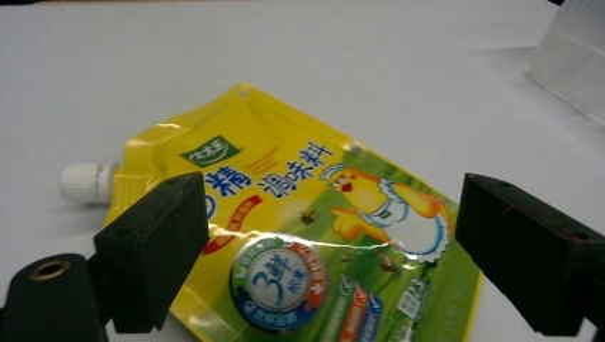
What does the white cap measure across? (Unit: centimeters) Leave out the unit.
2.4
